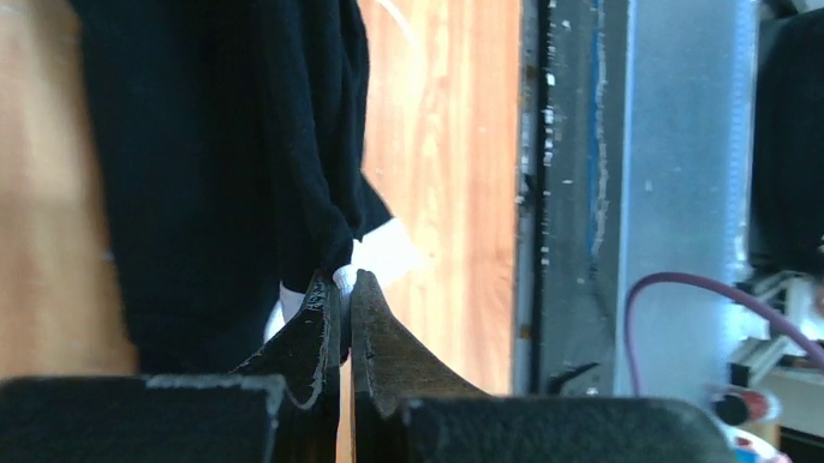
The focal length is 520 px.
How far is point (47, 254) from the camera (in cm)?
14.9
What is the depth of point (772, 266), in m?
0.77
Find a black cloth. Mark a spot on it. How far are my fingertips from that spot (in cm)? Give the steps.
Where the fingertips would meet: at (346, 281), depth ≈ 14.9 cm
Black cloth: at (804, 84), depth ≈ 71.0 cm
Forward = object depth - fingertip depth = 71.0 - 14.9 = 56.1 cm
Right of the fingertips ≈ 62.7 cm
Down from the fingertips ≈ -20.6 cm
Straight-line distance = √(forward² + right² + down²) = √(56.1² + 62.7² + (-20.6)²) = 86.6 cm
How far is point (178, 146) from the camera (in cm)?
16.7
